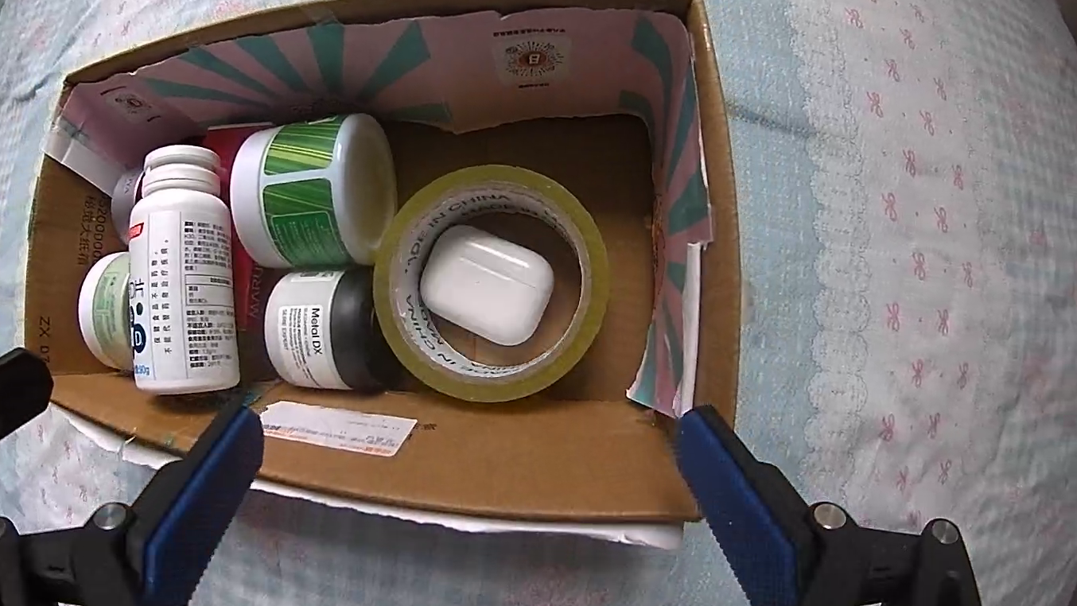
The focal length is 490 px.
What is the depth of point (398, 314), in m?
0.196
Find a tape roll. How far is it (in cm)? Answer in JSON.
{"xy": [467, 192], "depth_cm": 19.7}
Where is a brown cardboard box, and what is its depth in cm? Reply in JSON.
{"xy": [573, 451], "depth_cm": 15.6}
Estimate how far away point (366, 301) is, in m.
0.198
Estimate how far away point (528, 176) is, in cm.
18.9
